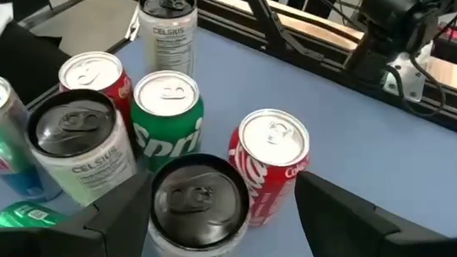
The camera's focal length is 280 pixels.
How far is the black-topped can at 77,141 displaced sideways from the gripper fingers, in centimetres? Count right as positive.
-8.3
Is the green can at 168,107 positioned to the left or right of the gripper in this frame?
left
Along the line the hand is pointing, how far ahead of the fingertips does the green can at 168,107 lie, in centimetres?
12.1
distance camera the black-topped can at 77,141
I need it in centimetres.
16.1
